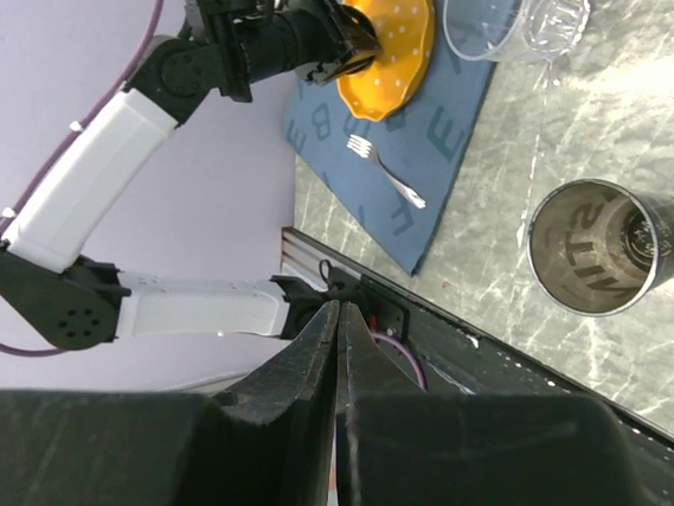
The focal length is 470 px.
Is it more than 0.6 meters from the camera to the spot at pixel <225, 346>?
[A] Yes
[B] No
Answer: [A]
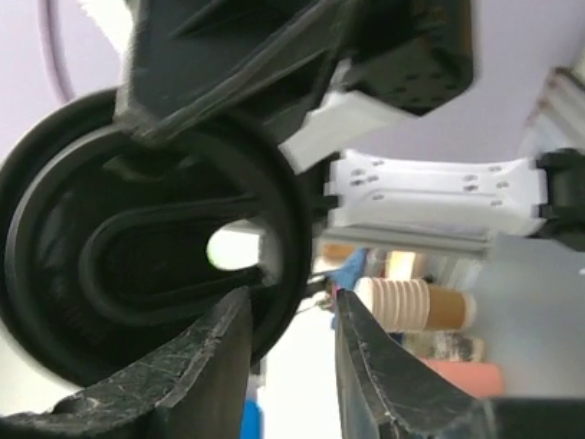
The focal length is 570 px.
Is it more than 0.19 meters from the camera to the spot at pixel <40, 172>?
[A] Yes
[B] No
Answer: [B]
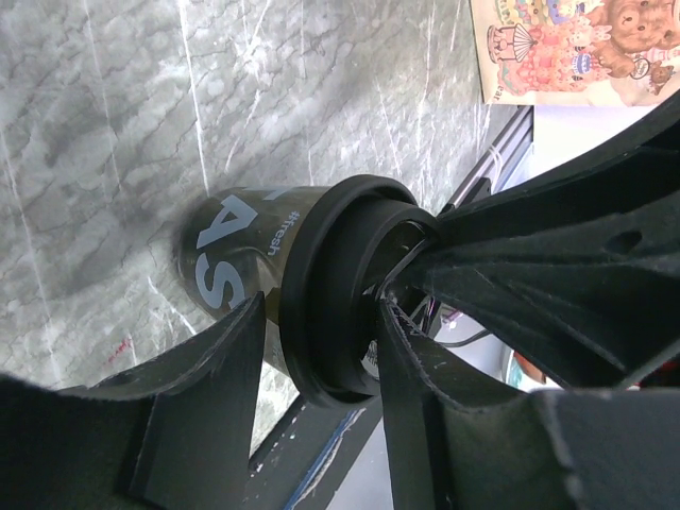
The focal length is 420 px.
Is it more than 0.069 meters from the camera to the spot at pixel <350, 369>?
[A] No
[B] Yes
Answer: [B]
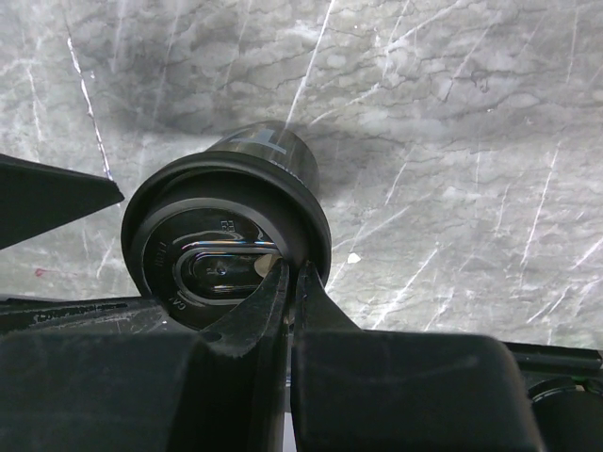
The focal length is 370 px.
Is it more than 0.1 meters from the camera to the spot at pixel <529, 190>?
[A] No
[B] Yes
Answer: [B]
